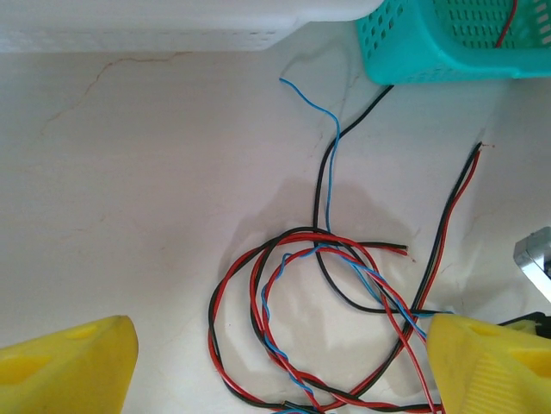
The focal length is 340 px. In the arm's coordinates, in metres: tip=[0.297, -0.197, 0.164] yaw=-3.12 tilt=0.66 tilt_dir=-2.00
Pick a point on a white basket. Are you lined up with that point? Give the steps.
White basket: pixel (33, 25)
Going straight down, the gripper lands at: (214, 286)
Error right in the picture ≈ -0.082 m
Error up in the picture ≈ 0.109 m
Picture right, in the arm's axes = (cos(yaw), sin(yaw)) = (cos(-3.12), sin(-3.12)) = (-1.000, -0.022)
Picture up, in the arm's axes = (-sin(yaw), cos(yaw)) = (0.022, -1.000)
Move = error right × picture right + error up × picture up = -0.082 × (-1.000, -0.022) + 0.109 × (0.022, -1.000) = (0.084, -0.107) m
New position = tip + move = (0.297, -0.197) + (0.084, -0.107) = (0.381, -0.304) m
Distance to move = √(0.084² + (-0.107)²) = 0.136 m
Lined up (within 0.02 m)? 0.136 ≥ 0.02, so no
